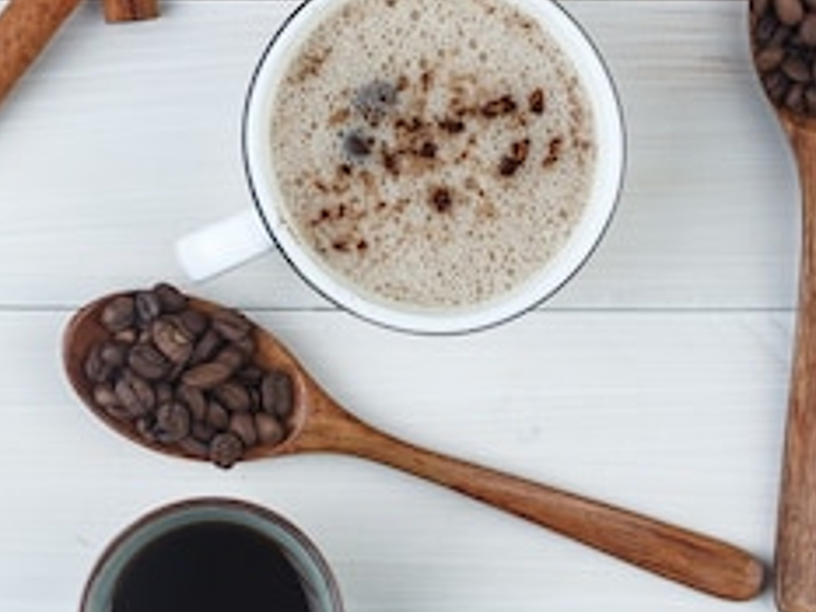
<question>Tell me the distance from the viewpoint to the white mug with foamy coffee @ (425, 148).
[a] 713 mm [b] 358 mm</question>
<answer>a</answer>
